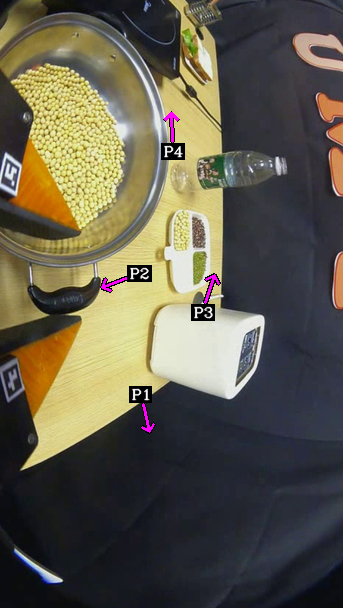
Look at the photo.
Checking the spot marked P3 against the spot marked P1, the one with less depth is the spot marked P3.
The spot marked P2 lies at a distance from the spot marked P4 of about 36 centimeters.
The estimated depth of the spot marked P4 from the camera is 34 centimeters.
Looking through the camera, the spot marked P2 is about 29 centimeters away.
